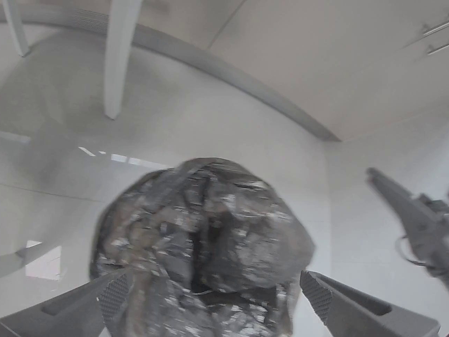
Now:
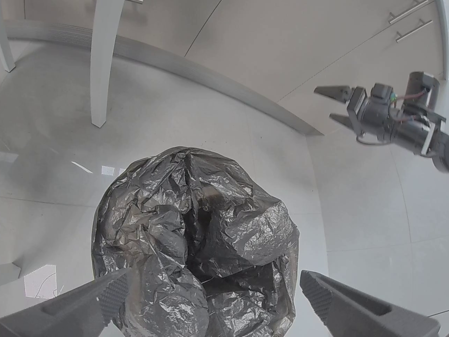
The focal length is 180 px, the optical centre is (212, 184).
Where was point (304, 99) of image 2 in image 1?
[325, 103]
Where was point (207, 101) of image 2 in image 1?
[226, 97]
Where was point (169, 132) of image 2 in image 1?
[184, 128]
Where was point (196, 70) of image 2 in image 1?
[217, 64]
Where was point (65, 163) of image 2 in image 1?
[74, 154]
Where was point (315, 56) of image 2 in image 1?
[343, 62]
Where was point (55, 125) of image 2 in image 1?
[68, 113]
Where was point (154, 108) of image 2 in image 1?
[171, 102]
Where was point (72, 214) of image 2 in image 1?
[79, 206]
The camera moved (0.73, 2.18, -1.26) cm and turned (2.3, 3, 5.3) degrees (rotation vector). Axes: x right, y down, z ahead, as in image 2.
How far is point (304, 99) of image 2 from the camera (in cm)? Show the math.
Match in image 1: (325, 103)
Lens distortion: too large to triangulate
Depth by eye ≈ 60.4 cm
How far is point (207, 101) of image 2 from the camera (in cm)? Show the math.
Match in image 1: (226, 97)
Lens distortion: too large to triangulate
Depth by eye ≈ 60.0 cm
